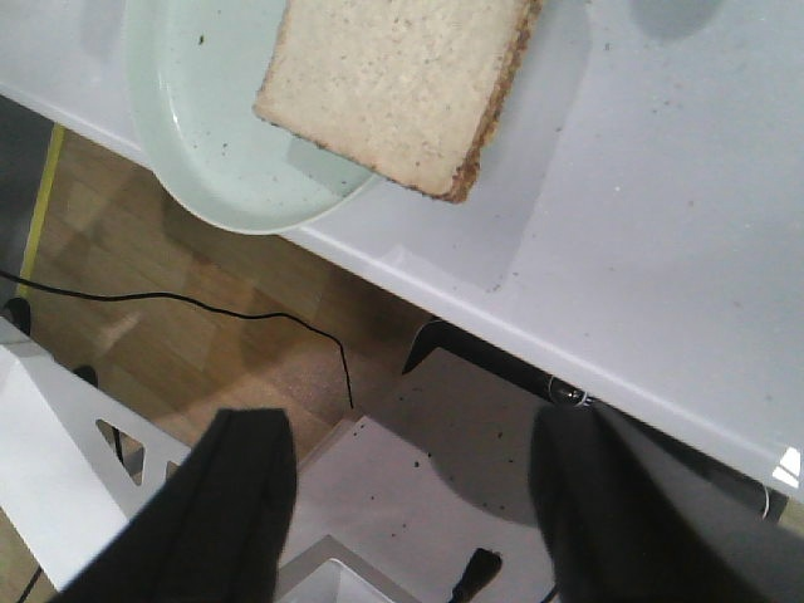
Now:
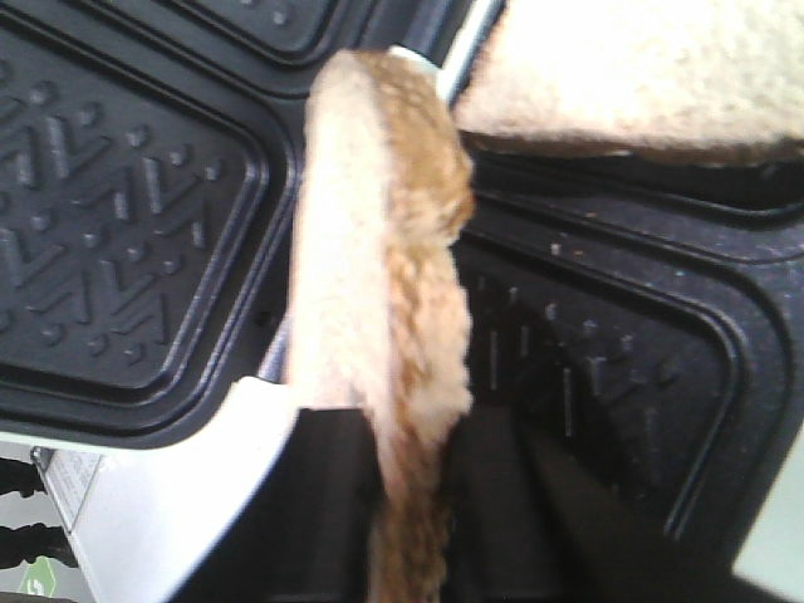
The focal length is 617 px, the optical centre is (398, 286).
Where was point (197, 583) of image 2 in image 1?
on the gripper
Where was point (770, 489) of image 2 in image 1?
out of view
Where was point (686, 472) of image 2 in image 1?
out of view
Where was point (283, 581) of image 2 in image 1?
on the gripper
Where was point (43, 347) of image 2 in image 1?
out of view
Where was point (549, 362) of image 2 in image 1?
out of view
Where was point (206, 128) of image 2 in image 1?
out of view
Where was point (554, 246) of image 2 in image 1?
out of view
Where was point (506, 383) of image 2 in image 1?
out of view
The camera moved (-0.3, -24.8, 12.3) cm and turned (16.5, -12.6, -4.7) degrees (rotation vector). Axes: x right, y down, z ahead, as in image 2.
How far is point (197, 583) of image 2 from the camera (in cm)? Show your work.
Match in image 1: it moves with the camera, so can't triangulate
Depth by eye ≈ 7.6 cm
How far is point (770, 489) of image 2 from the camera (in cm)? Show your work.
Match in image 1: out of view, so can't triangulate
Depth by eye ≈ 12.5 cm
